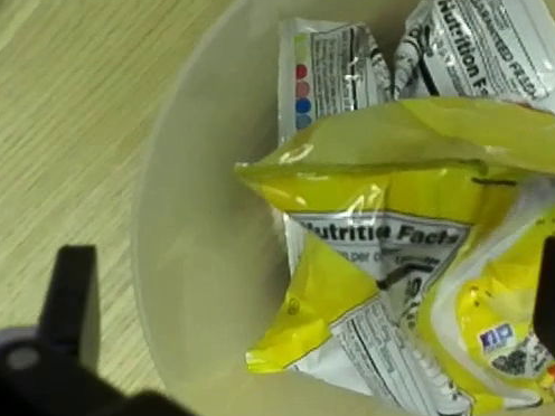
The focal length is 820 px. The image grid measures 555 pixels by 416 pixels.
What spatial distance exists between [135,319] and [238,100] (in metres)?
0.108

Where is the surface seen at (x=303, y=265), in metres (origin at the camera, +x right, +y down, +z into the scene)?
(0.008, 0.019, 0.281)

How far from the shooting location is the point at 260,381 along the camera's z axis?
0.293m

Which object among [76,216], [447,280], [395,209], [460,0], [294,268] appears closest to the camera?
[395,209]

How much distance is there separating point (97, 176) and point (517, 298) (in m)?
0.158

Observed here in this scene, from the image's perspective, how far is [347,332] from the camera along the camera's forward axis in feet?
0.833

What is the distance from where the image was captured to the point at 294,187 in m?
0.196

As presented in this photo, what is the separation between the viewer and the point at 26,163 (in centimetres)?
30.7

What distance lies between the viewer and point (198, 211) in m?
0.272

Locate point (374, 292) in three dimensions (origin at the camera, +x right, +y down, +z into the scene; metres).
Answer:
(0.027, 0.025, 0.246)

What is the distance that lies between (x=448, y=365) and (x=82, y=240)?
0.496 feet

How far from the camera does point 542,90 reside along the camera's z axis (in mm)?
279

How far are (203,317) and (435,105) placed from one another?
105 mm

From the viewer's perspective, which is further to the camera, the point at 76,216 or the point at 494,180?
the point at 76,216

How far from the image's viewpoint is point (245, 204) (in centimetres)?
31.2

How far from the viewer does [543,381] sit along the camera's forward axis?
0.818 feet

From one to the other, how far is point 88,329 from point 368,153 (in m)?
0.091

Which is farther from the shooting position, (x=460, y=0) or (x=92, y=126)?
(x=92, y=126)

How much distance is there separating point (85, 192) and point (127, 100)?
0.131ft

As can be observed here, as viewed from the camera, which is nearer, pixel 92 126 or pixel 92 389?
pixel 92 389

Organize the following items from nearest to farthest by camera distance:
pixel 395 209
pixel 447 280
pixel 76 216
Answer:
pixel 395 209 < pixel 447 280 < pixel 76 216

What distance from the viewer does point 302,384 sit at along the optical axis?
30.8 cm

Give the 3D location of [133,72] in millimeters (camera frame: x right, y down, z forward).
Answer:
(-54, -51, 303)
